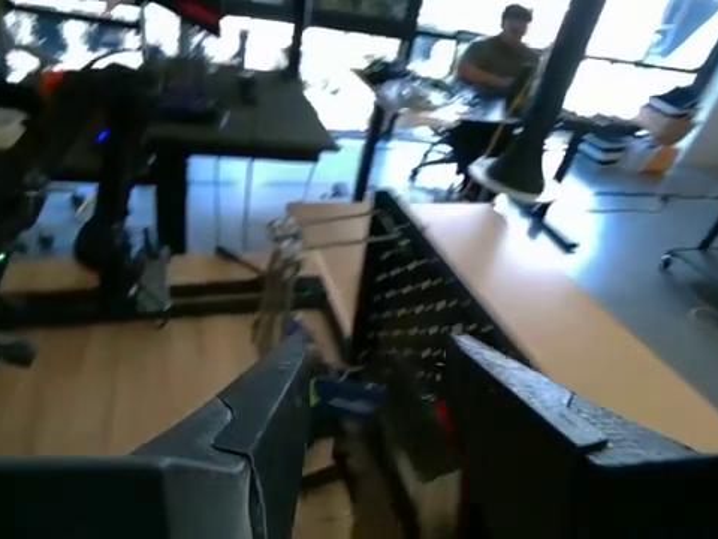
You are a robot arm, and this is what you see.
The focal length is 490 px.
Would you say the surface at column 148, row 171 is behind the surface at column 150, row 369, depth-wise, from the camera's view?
Yes.
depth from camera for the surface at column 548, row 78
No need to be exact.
1.8 m.
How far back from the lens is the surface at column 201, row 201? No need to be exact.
2.6 m.
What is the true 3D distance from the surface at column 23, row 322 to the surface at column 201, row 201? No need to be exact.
1.9 m.
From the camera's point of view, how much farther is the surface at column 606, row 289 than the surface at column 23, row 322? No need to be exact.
2.1 m.
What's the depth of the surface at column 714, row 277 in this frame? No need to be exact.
3.1 m.
